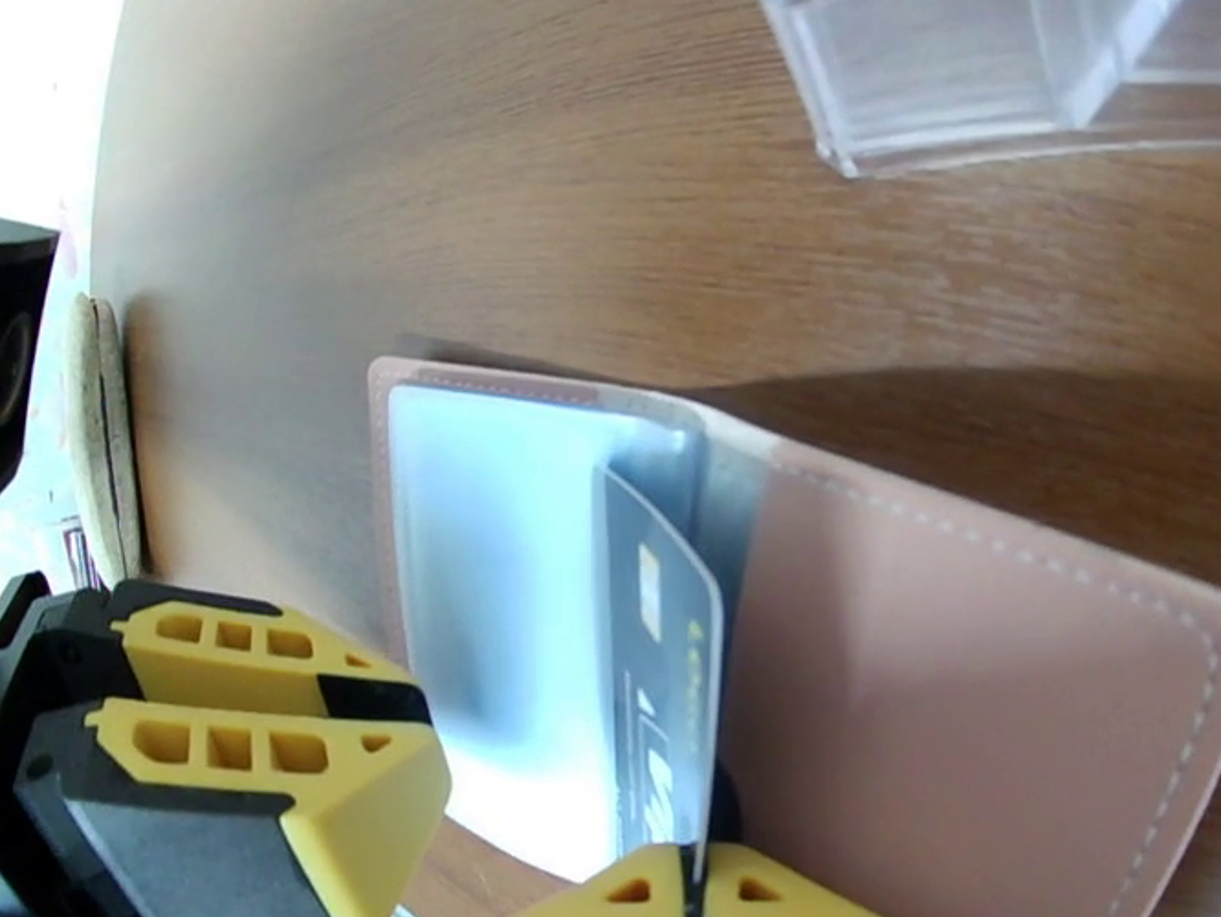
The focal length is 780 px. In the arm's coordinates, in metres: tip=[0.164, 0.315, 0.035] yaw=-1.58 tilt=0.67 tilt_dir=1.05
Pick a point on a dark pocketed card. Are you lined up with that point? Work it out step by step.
Dark pocketed card: at (668, 622)
Going straight down, the gripper lands at: (797, 800)
Offset right in the picture ≈ -0.012 m
Offset up in the picture ≈ 0.029 m
Picture right, in the arm's axes = (cos(yaw), sin(yaw)) = (cos(-1.58), sin(-1.58)) = (-0.009, -1.000)
Picture up, in the arm's axes = (-sin(yaw), cos(yaw)) = (1.000, -0.009)
Move = offset right × picture right + offset up × picture up = -0.012 × (-0.009, -1.000) + 0.029 × (1.000, -0.009) = (0.029, 0.012) m
New position = tip + move = (0.164, 0.315) + (0.029, 0.012) = (0.193, 0.327) m
Distance to move = √(0.029² + 0.012²) = 0.031 m
Lined up (within 0.02 m)? 0.031 ≥ 0.02, so no
